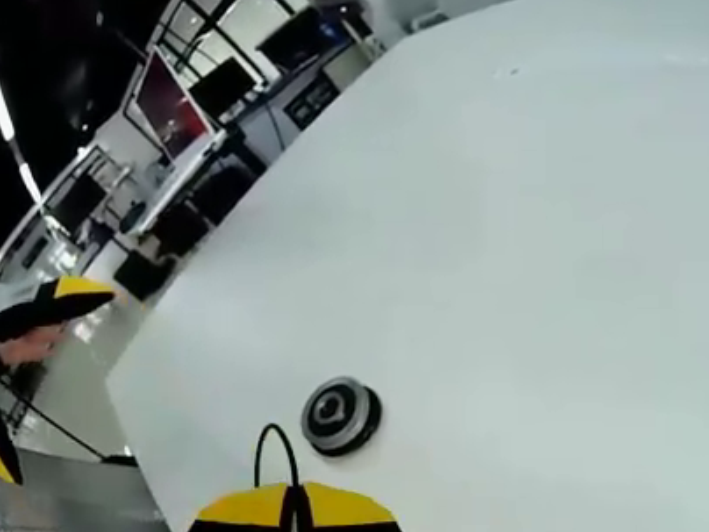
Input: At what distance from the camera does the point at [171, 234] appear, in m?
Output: Depth: 3.358 metres.
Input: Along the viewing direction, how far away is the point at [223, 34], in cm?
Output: Roughly 329.5 centimetres from the viewpoint.
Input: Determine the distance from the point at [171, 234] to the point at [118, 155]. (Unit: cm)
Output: Roughly 225.4 centimetres in a straight line.
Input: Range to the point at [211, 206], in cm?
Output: The camera is 263.5 centimetres from the point at [211, 206].
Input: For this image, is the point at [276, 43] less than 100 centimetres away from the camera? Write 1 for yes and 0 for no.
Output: 0
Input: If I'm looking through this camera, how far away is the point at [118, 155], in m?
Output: The camera is 4.380 metres from the point at [118, 155].
